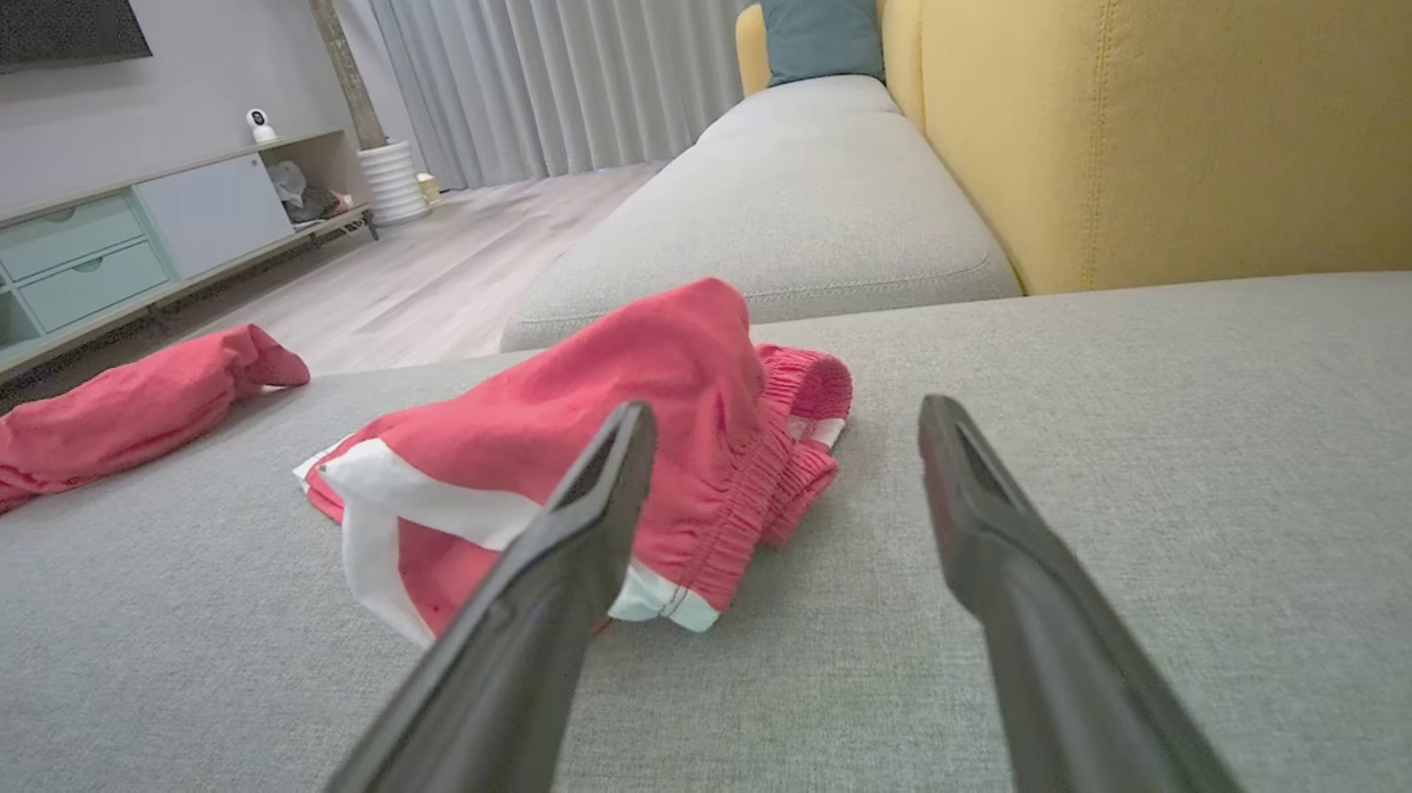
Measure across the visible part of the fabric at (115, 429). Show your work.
Actual size ≈ 6.5 cm
Edge pixels: (95, 378), (131, 468)
Apparent size = √((131 - 95)² + (468 - 378)²) = 97 px
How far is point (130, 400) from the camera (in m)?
0.416
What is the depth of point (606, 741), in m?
0.198
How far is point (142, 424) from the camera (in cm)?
41.8
